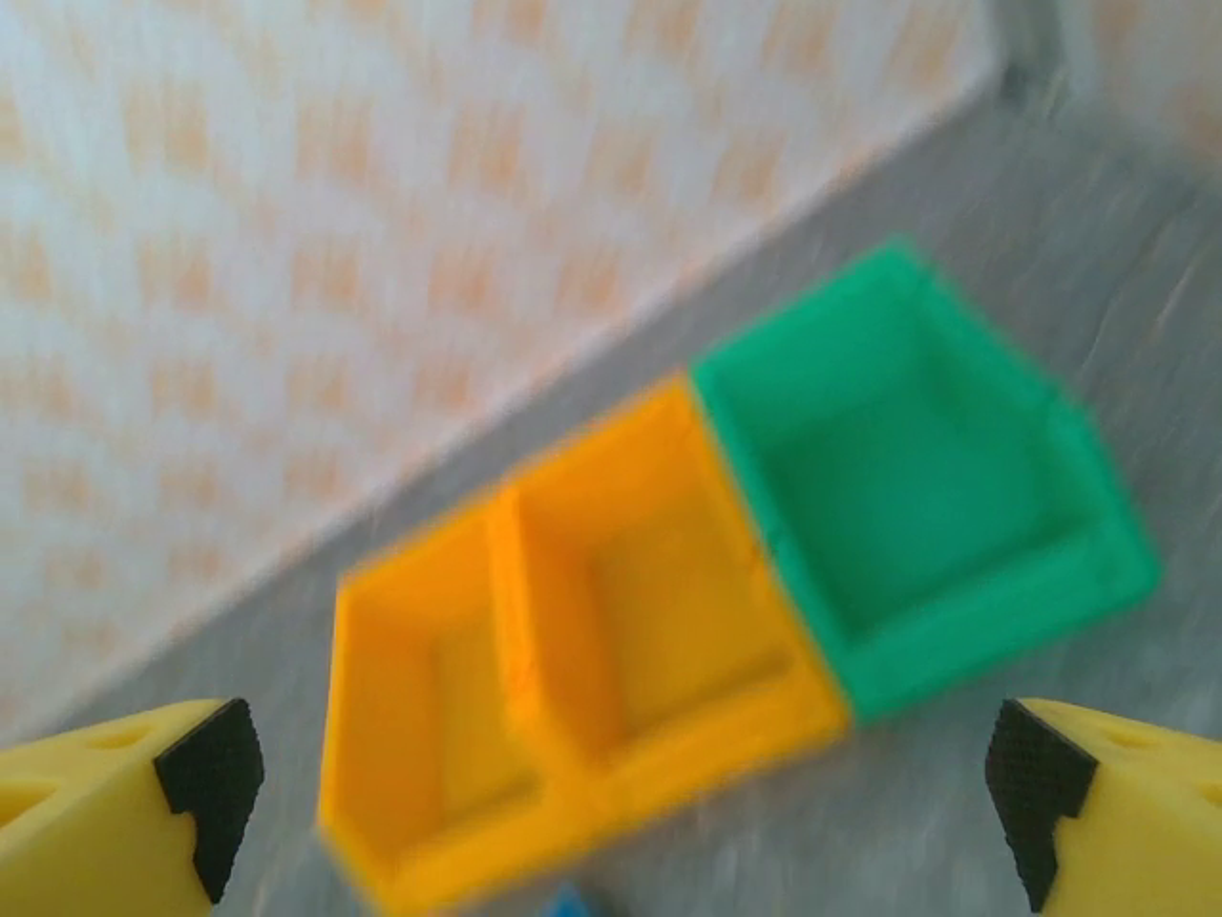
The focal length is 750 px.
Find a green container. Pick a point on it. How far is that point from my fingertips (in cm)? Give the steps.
Where the fingertips would meet: pixel (621, 733), depth ≈ 9.3 cm
Green container: pixel (948, 524), depth ≈ 34.0 cm
Forward = object depth - fingertip depth = 34.0 - 9.3 = 24.7 cm
Right of the fingertips ≈ 15.0 cm
Down from the fingertips ≈ -0.2 cm
Distance = √(forward² + right² + down²) = √(24.7² + 15.0² + (-0.2)²) = 28.9 cm
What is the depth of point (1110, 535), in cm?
26.1
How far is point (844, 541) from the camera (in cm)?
36.2
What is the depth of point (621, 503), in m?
0.426
